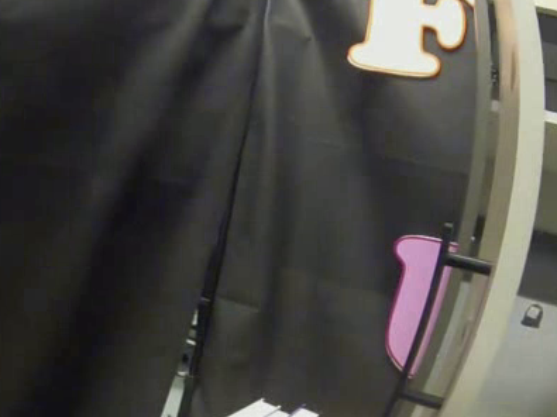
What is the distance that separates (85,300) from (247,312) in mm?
305

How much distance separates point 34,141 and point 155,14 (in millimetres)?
300

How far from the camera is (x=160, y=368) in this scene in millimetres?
719

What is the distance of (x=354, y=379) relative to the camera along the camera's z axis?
0.770 metres

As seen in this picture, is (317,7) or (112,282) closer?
(112,282)

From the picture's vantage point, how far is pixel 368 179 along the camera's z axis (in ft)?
2.597

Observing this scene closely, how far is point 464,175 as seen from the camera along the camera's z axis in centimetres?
72.6

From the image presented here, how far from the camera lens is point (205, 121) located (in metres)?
0.730

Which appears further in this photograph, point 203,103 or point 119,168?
point 203,103

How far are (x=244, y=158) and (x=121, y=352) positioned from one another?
44.5cm

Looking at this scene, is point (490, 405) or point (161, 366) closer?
point (490, 405)

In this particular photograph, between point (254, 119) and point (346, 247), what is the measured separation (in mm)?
307

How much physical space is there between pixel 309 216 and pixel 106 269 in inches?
14.69

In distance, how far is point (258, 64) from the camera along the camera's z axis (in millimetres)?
821

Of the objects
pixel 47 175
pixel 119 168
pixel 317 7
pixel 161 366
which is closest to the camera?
pixel 47 175

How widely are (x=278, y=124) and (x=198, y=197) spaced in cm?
22.4

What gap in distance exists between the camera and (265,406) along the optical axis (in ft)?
2.066

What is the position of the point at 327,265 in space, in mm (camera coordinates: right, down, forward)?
(90, 113, 799)

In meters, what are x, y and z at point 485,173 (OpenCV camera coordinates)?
(0.216, -0.045, 0.432)

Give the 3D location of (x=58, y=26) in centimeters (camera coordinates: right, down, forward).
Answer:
(-24.3, -26.0, 45.5)

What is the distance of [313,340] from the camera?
0.793 meters

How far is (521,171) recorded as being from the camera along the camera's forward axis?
8.52 inches

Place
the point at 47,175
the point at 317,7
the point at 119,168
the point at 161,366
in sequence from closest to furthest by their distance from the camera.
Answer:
the point at 47,175 → the point at 119,168 → the point at 161,366 → the point at 317,7
